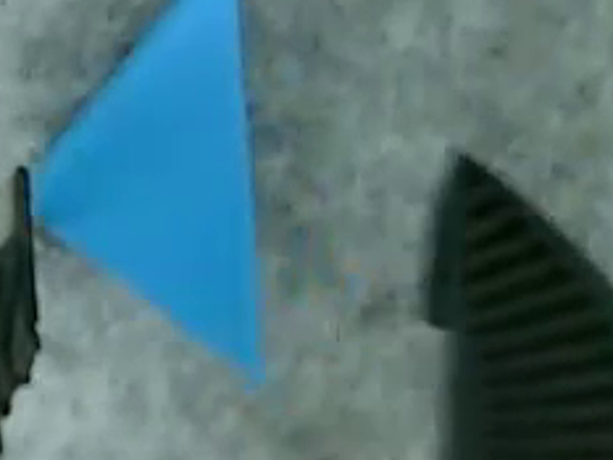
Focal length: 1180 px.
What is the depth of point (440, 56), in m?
0.131
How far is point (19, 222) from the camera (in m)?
0.114
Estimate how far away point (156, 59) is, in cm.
11.7
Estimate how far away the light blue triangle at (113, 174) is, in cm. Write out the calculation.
True size ≈ 2.2 cm
Edge pixels: (34, 179), (252, 166)
Apparent size = √((252 - 34)² + (179 - 166)²) = 218 px
Depth = focal length × true size / apparent size = 1180 × 2.2 / 218 = 11.9 cm
